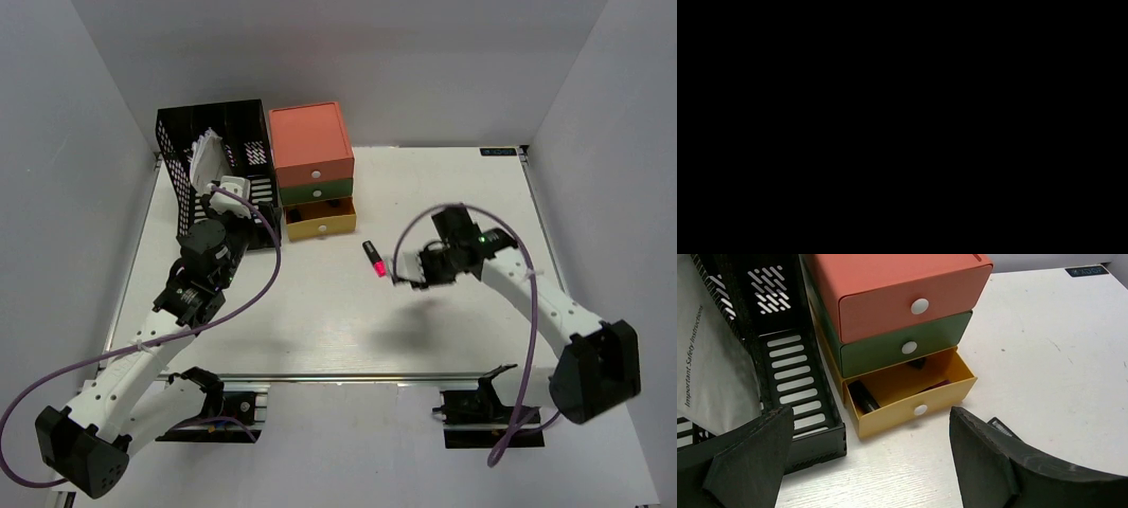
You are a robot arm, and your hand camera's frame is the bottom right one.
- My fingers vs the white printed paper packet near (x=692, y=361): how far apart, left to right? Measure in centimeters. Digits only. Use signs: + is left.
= 19.0
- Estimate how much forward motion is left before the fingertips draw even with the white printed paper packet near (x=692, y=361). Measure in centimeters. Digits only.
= 12.9
